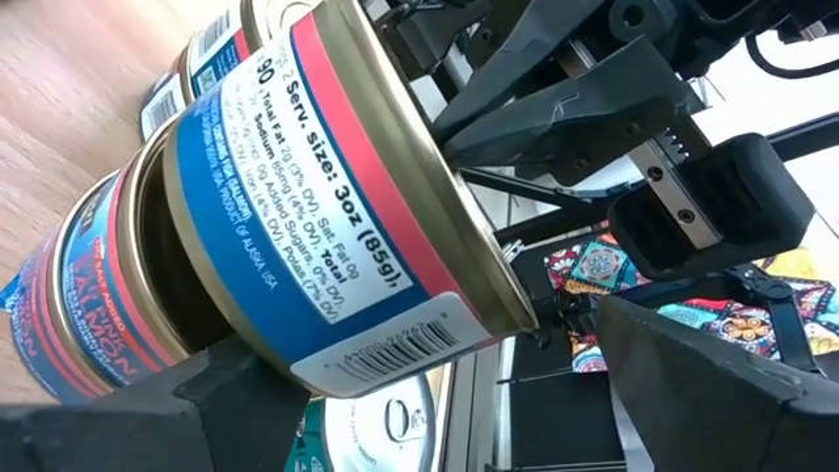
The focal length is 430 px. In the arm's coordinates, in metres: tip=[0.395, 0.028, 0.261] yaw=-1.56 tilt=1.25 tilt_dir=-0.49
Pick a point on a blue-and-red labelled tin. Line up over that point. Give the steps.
Blue-and-red labelled tin: pixel (315, 197)
Going straight down, the gripper lands at: (50, 436)
Offset right in the picture ≈ -0.054 m (as if seen from straight overhead; perspective puts the point's pixel right of the landing spot)
Offset up in the picture ≈ -0.001 m
Picture right, in the arm's axes = (cos(yaw), sin(yaw)) = (cos(-1.56), sin(-1.56)) = (0.011, -1.000)
Picture up, in the arm's axes = (-sin(yaw), cos(yaw)) = (1.000, 0.011)
Move = offset right * picture right + offset up * picture up = -0.054 * (0.011, -1.000) + (-0.001) * (1.000, 0.011) = (-0.002, 0.054) m
New position = tip + move = (0.395, 0.028) + (-0.002, 0.054) = (0.393, 0.082) m
Length of the move = sqrt((-0.002)^2 + 0.054^2) = 0.054 m
Lined up before moving (within 0.02 m)? 0.054 >= 0.02, so no
